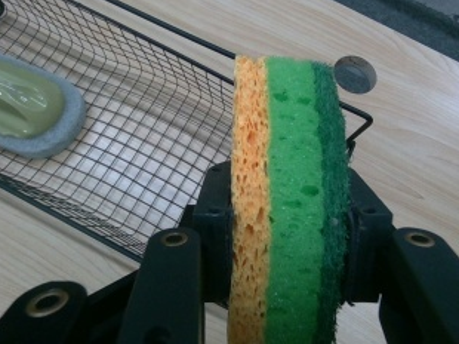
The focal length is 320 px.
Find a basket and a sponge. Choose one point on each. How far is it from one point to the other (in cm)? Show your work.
Basket: pixel (117, 184), depth ≈ 28.8 cm
Sponge: pixel (289, 160), depth ≈ 7.6 cm
Offset in the image plane ≈ 13.0 cm
Depth offset = 28.8 − 7.6 = 21.2 cm
Distance = √(offset in the image plane² + depth offset²) = √(13.0² + 21.2²) = 24.9 cm
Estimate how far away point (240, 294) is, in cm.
7.4
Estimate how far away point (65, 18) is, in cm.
33.4
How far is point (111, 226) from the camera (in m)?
0.277
